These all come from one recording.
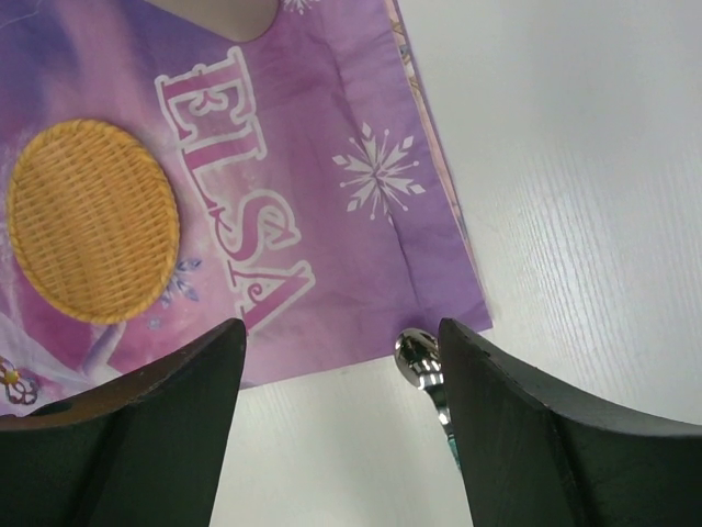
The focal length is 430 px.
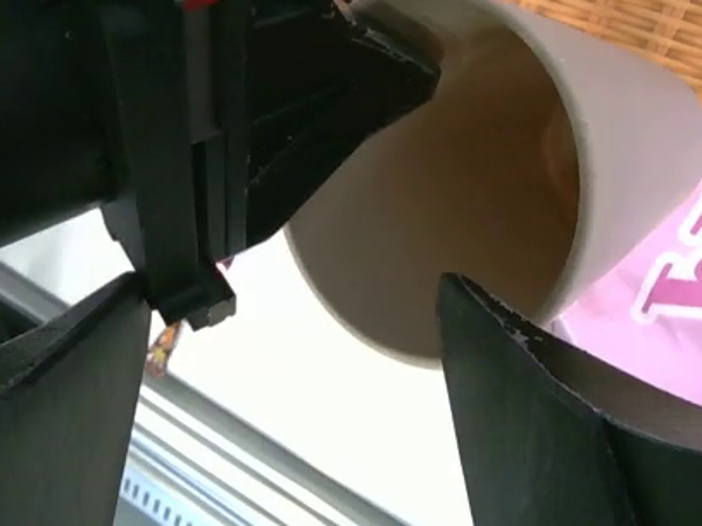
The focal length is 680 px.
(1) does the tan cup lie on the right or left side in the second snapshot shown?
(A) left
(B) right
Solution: (B) right
